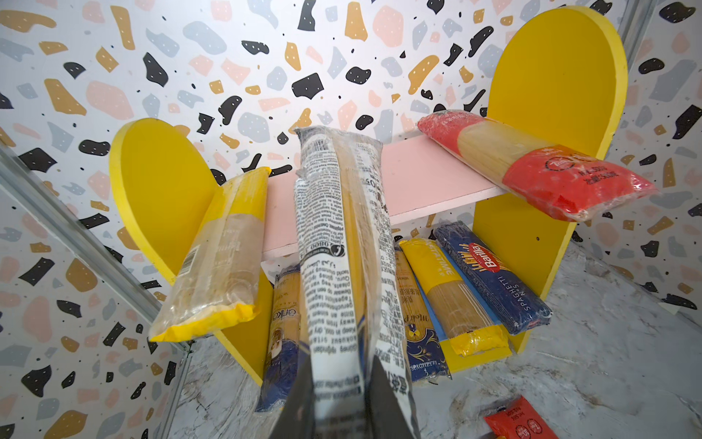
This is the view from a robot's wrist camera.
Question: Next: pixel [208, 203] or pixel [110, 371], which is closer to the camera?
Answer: pixel [208, 203]

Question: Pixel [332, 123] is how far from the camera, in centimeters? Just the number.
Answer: 51.3

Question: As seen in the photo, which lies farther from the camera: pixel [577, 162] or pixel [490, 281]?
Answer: pixel [490, 281]

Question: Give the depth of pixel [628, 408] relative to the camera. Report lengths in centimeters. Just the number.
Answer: 42.3

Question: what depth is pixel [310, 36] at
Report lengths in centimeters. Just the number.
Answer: 43.0

